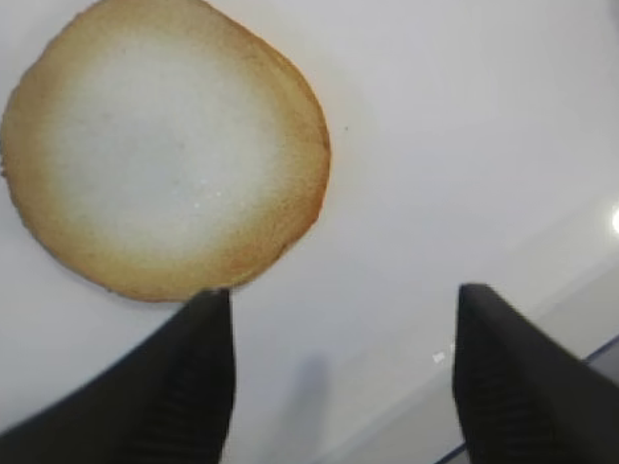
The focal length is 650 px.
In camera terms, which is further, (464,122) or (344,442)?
(344,442)

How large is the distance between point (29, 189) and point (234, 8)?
0.085m

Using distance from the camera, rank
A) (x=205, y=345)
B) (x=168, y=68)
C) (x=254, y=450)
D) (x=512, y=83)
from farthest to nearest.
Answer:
(x=254, y=450), (x=512, y=83), (x=168, y=68), (x=205, y=345)

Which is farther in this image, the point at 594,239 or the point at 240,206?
the point at 594,239

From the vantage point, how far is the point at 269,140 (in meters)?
0.201

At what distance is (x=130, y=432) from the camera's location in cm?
7.1

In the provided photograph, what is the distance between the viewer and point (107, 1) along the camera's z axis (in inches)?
7.50

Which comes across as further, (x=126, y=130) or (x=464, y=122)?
(x=464, y=122)

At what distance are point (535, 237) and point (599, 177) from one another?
0.031 meters

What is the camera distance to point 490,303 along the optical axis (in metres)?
0.108

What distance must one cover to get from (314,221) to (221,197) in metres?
0.031

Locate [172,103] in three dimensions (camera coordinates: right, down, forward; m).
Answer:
(-0.041, -0.039, 0.198)

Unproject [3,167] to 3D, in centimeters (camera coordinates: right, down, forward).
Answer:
(-9.2, -2.0, 20.1)

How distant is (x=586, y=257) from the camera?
232mm

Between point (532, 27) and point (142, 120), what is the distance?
13.1 cm

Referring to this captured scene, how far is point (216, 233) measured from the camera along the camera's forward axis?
0.682 ft

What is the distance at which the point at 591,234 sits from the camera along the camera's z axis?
0.757ft

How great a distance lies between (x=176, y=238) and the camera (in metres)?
0.208

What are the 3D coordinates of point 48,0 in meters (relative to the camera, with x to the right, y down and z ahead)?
(-0.081, -0.072, 0.205)

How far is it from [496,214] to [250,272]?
89 millimetres

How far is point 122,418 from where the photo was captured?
75mm

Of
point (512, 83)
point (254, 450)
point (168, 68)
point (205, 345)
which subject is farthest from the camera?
point (254, 450)

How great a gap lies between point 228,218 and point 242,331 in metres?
0.047
